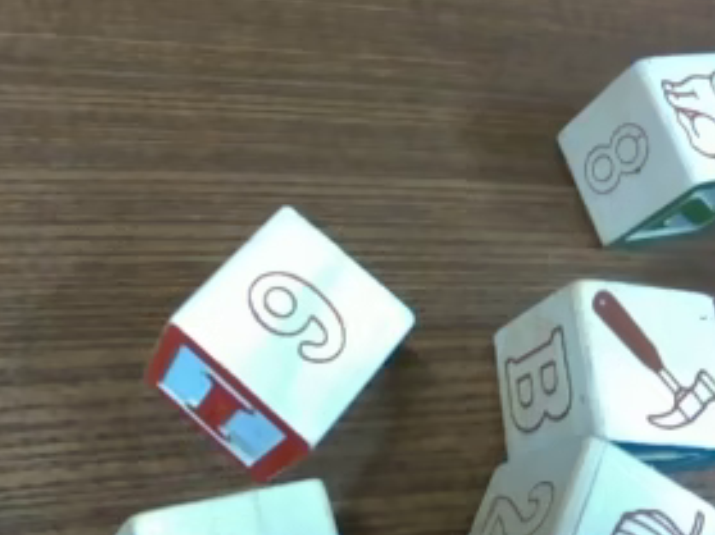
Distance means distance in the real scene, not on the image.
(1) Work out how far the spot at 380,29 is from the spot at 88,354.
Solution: Measured point to point, the spot at 380,29 and the spot at 88,354 are 11.0 centimetres apart.
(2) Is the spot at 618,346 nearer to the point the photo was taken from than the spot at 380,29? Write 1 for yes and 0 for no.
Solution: 1
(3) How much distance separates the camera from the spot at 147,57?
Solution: In camera coordinates, the spot at 147,57 has a depth of 18.2 centimetres.
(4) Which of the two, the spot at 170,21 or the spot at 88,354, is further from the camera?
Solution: In terms of distance to the camera, between the spot at 170,21 and the spot at 88,354 the larger belongs to the spot at 170,21.
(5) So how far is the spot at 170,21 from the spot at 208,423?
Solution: Taking depth into account, the spot at 170,21 and the spot at 208,423 are 9.5 centimetres apart.
